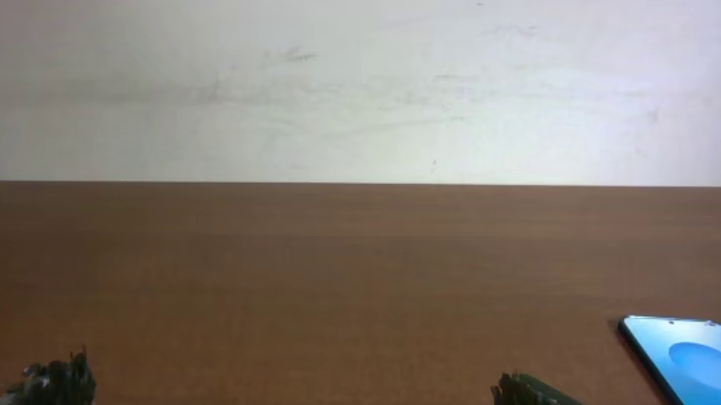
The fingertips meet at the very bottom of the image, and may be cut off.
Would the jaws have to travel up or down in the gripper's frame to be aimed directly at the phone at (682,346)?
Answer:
You'd move down.
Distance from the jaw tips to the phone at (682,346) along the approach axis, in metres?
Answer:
Around 0.186m forward.
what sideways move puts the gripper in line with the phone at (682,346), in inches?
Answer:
From here, 11.3in right.
